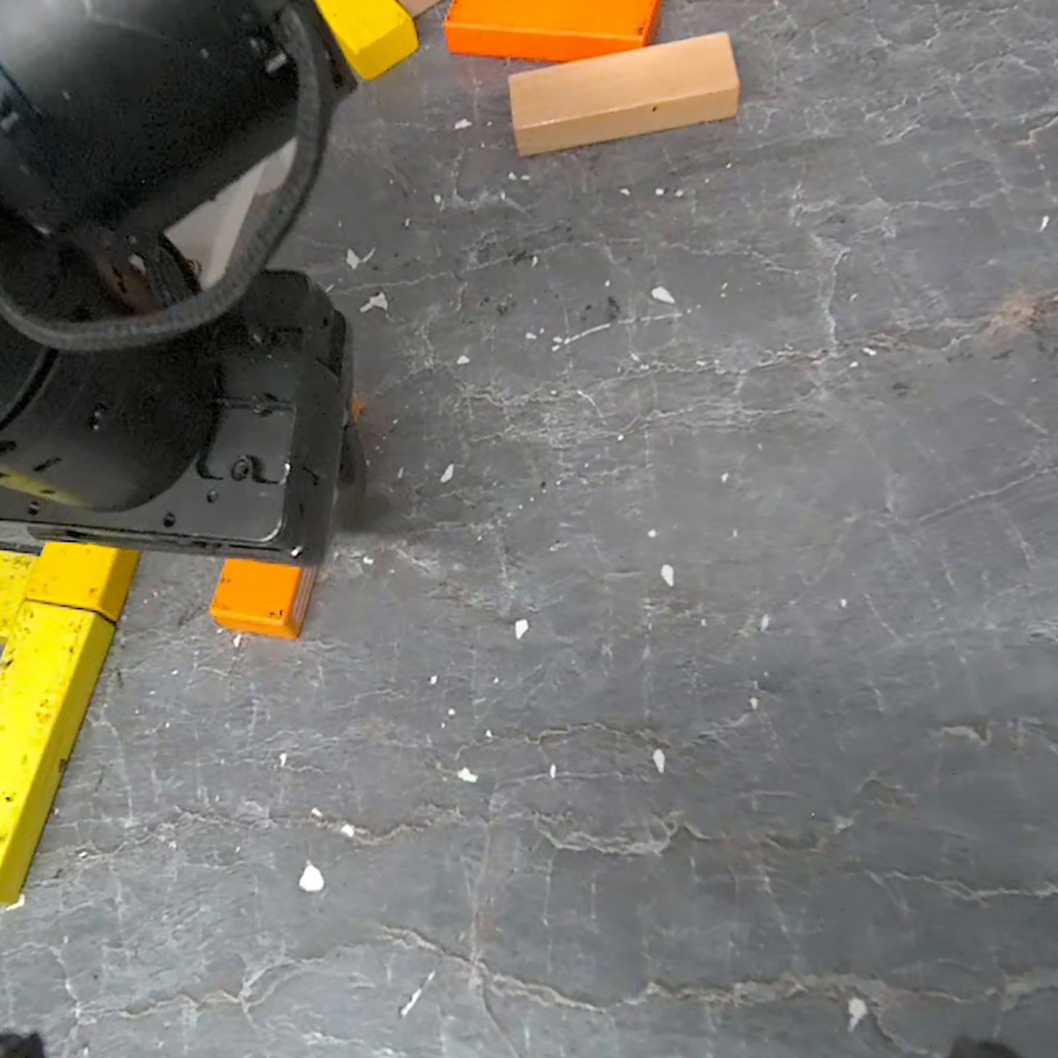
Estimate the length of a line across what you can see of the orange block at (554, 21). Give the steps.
Actual size: about 9.0 cm
Edges: (448, 16), (655, 27)
Apparent size = sqrt((655 - 448)^2 + (27 - 16)^2) = 207 px
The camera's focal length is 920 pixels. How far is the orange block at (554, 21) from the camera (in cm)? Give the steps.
Depth = focal length * actual size / apparent size = 920 * 9.0 / 207 = 40.0 cm
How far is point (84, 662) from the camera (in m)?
0.311
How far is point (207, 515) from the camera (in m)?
0.225
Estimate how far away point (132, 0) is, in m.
0.123
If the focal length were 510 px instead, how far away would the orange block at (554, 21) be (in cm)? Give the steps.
Depth = focal length * actual size / apparent size = 510 * 9.0 / 207 = 22.2 cm
